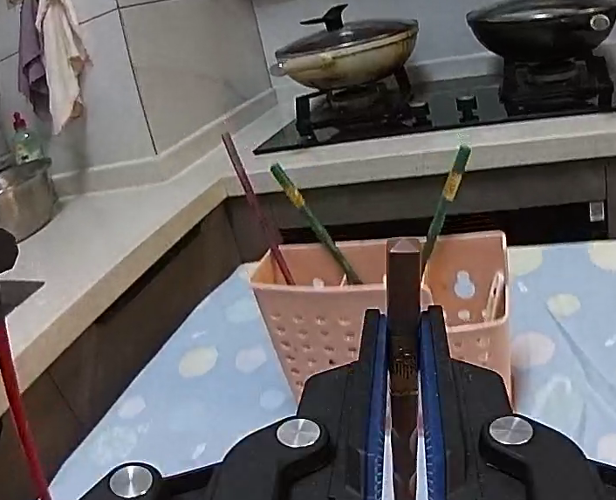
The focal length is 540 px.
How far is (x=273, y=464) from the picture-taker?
0.245 ft

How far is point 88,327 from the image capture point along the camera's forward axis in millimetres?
693

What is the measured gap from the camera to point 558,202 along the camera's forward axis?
812mm

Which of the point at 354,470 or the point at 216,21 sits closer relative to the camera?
the point at 354,470

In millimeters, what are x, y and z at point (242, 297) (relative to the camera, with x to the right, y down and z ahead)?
(-85, 61, 687)

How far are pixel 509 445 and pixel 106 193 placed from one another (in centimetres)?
113.5

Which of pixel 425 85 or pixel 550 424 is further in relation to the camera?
pixel 425 85

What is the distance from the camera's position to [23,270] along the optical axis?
0.81m

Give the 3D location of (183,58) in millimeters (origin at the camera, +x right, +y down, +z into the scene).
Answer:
(-285, -410, 1119)

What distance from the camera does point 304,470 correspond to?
0.253ft

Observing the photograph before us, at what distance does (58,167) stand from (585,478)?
1.27m

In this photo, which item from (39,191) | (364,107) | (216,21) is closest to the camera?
(39,191)

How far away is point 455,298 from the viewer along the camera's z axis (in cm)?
41.2

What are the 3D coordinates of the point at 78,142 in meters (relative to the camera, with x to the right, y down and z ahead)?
(-0.510, -0.219, 1.098)

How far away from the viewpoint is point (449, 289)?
0.41 meters

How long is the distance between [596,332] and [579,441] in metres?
0.14

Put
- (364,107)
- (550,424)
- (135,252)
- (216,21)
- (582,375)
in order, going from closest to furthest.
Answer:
(550,424) → (582,375) → (135,252) → (364,107) → (216,21)

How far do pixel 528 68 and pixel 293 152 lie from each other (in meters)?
0.50

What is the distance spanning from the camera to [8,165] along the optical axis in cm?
115.8

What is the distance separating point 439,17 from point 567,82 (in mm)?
446

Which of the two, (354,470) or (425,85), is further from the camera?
(425,85)

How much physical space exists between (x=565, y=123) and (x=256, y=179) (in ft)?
1.80

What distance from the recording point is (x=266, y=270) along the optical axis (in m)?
0.43
